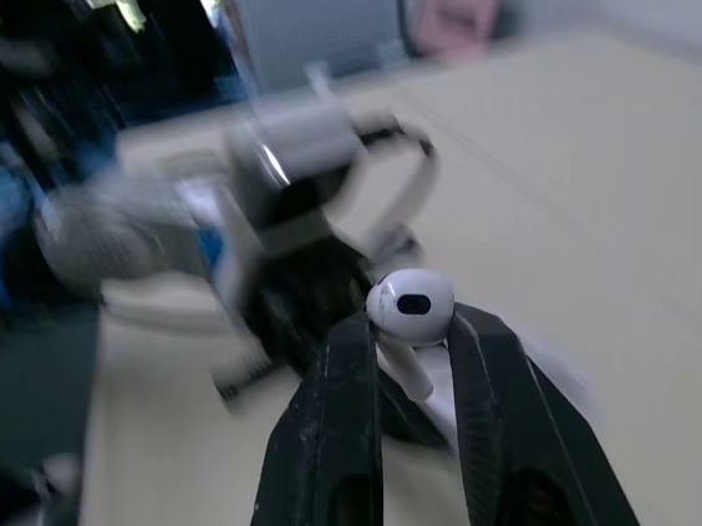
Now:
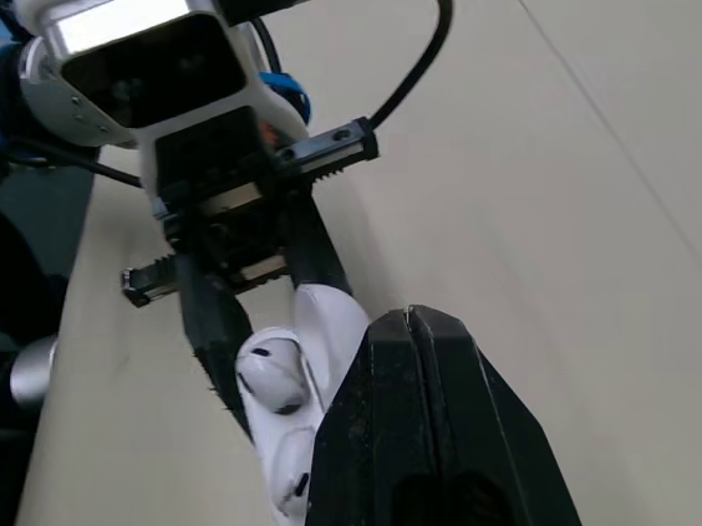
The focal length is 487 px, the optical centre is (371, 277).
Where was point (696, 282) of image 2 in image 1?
[673, 347]
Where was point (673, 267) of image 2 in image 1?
[650, 338]
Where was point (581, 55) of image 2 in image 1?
[515, 189]
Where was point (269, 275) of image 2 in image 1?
hidden
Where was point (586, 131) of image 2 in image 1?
[539, 244]
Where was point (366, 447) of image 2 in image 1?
on the gripper
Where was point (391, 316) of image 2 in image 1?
on the gripper
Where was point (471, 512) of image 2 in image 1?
on the gripper
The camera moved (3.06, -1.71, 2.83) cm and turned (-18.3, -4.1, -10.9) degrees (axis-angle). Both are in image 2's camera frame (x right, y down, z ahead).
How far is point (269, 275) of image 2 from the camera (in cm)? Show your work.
In image 1: hidden, so can't triangulate
Depth by eye ≈ 18.3 cm
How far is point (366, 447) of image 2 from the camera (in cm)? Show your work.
In image 1: it moves with the camera, so can't triangulate
Depth by eye ≈ 6.3 cm
